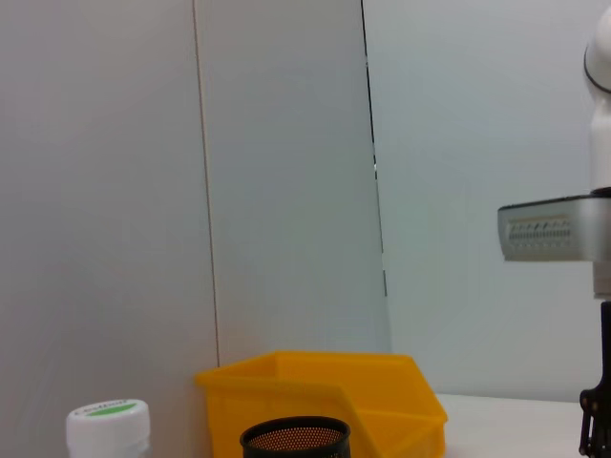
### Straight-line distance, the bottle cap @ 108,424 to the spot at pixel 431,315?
0.764 m

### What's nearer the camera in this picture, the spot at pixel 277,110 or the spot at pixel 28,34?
The spot at pixel 28,34

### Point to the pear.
I can't see the pear here.

